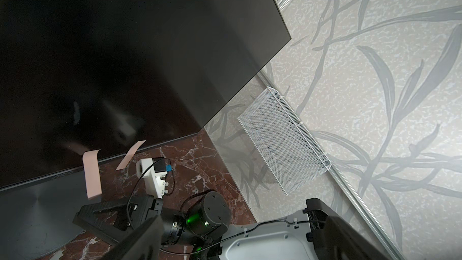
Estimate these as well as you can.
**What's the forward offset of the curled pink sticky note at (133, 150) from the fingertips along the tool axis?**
21.8 cm

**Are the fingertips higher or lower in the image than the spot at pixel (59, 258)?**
higher

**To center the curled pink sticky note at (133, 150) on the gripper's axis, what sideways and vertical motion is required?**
21.5 cm to the left; 9.8 cm down

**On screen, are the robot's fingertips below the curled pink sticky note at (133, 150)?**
yes

